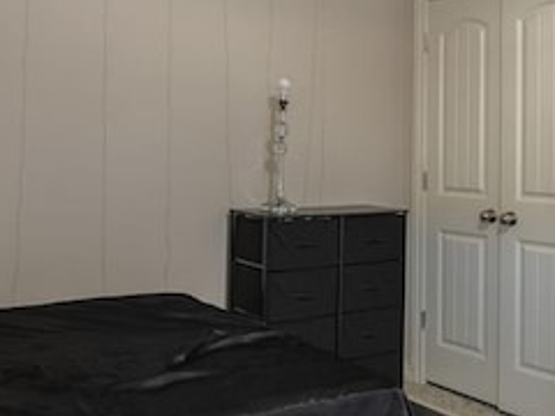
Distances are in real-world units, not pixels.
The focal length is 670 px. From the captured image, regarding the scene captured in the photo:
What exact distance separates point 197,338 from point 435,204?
6.50 feet

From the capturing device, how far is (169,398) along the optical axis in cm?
165

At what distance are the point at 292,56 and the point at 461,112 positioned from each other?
0.92 m

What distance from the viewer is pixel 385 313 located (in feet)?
11.1

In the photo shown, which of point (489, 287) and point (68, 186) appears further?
point (489, 287)

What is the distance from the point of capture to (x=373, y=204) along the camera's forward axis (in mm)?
3766

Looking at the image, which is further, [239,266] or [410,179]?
[410,179]

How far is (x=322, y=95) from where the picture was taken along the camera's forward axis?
356 cm

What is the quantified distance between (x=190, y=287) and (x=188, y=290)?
0.02 m

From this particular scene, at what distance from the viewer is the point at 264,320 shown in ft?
9.89

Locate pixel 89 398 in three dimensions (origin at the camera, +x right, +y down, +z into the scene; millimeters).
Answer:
(-454, 451, 1617)

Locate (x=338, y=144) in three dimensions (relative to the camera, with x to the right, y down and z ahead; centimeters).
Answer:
(32, -35, 363)

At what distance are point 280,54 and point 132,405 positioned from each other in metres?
2.21

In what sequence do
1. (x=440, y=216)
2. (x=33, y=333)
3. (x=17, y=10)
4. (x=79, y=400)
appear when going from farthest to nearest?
(x=440, y=216) → (x=17, y=10) → (x=33, y=333) → (x=79, y=400)

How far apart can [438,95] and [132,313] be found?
6.84 feet

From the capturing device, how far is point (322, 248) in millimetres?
3128

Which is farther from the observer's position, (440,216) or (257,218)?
(440,216)

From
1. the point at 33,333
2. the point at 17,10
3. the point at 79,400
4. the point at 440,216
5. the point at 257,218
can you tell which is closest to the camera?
the point at 79,400

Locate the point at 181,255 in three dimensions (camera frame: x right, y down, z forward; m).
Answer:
(-0.46, 0.21, 3.13)

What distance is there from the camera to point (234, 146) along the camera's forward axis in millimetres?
3262

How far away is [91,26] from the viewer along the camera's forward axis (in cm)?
279

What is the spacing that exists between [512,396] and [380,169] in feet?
4.28

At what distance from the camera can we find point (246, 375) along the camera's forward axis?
181 centimetres
